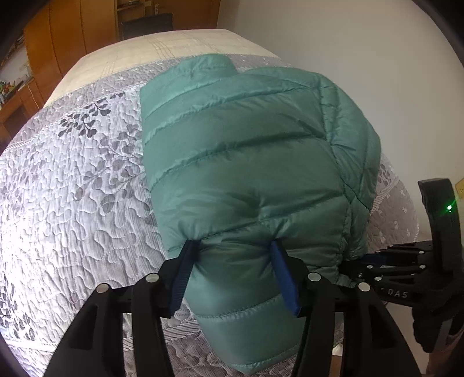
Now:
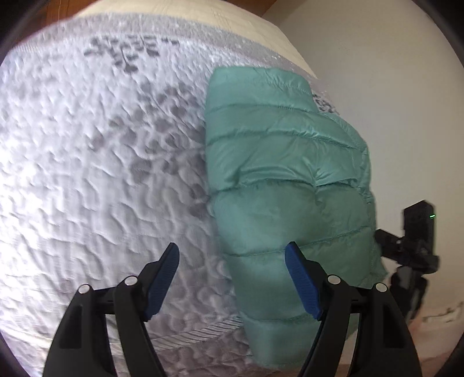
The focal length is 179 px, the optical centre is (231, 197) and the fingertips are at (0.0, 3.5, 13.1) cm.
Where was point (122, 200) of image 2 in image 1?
[99, 228]
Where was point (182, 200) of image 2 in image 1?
[139, 215]
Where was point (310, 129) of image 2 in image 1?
[215, 97]
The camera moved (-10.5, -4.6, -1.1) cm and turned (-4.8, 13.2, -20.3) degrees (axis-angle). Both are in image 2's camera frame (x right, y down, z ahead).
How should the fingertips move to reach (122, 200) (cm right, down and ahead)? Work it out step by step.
Match in image 1: (99, 228)
Lens distortion: too large to triangulate
Depth by eye ≈ 15.0 cm
Right of the camera ≈ -10.7 cm
Down from the camera ≈ 0.3 cm
Offset = (right, down, depth) - fingertips = (-10.7, 0.3, 15.0) - (0.0, 3.5, 13.1) = (-10.7, -3.2, 1.9) cm
If I closed now, would that point be between the fingertips? no
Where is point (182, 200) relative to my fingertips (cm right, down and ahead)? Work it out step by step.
Match in image 1: (139, 215)
Lens distortion: too large to triangulate
Depth by eye ≈ 18.1 cm
Right of the camera ≈ -5.2 cm
Down from the camera ≈ 0.3 cm
Offset = (right, down, depth) - fingertips = (-5.2, 0.3, 18.1) - (0.0, 3.5, 13.1) = (-5.2, -3.2, 5.0) cm
If I closed now, would that point be between the fingertips? no
